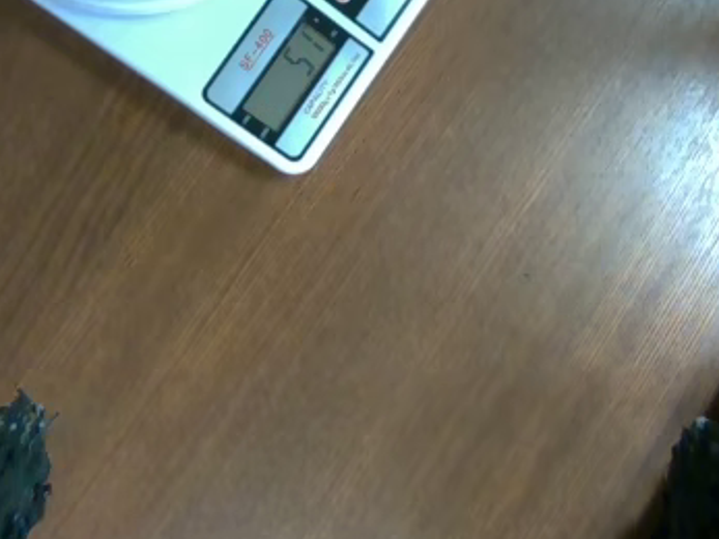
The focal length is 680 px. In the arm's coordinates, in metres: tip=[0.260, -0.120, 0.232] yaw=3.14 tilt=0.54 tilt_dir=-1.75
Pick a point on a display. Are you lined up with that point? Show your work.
Display: pixel (274, 98)
Where the gripper would land: (316, 314)
Error right in the image ≈ -0.021 m
Error up in the image ≈ 0.104 m
Image right, in the arm's axes = (cos(yaw), sin(yaw)) = (cos(3.14), sin(3.14)) = (-1.000, 0.002)
Image up, in the arm's axes = (-sin(yaw), cos(yaw)) = (-0.002, -1.000)
Move = error right × image right + error up × image up = -0.021 × (-1.000, 0.002) + 0.104 × (-0.002, -1.000) = (0.021, -0.104) m
Target = tip + move = (0.260, -0.120) + (0.021, -0.104) = (0.281, -0.224) m
Distance to move = √(0.021² + (-0.104)²) = 0.106 m
Lined up (within 0.02 m)? 0.106 ≥ 0.02, so no
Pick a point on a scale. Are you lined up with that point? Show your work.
Scale: pixel (260, 32)
Where the gripper would land: (316, 314)
Error right in the image ≈ -0.029 m
Error up in the image ≈ 0.135 m
Image right, in the arm's axes = (cos(yaw), sin(yaw)) = (cos(3.14), sin(3.14)) = (-1.000, 0.002)
Image up, in the arm's axes = (-sin(yaw), cos(yaw)) = (-0.002, -1.000)
Move = error right × image right + error up × image up = -0.029 × (-1.000, 0.002) + 0.135 × (-0.002, -1.000) = (0.029, -0.135) m
Target = tip + move = (0.260, -0.120) + (0.029, -0.135) = (0.289, -0.255) m
Distance to move = √(0.029² + (-0.135)²) = 0.138 m
Lined up (within 0.02 m)? 0.138 ≥ 0.02, so no
